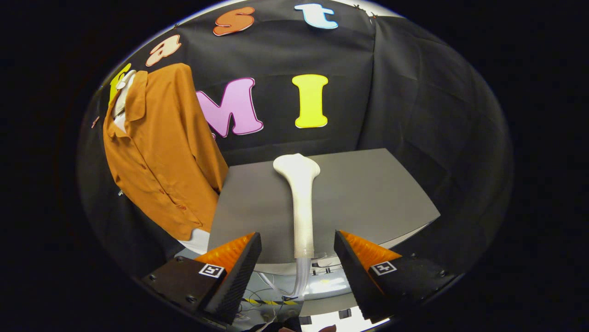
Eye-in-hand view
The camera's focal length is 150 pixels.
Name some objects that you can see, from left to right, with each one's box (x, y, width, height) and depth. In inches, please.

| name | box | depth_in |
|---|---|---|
| purple letter M | [196, 78, 67, 59] | 22.0 |
| yellow letter | [292, 74, 36, 54] | 22.8 |

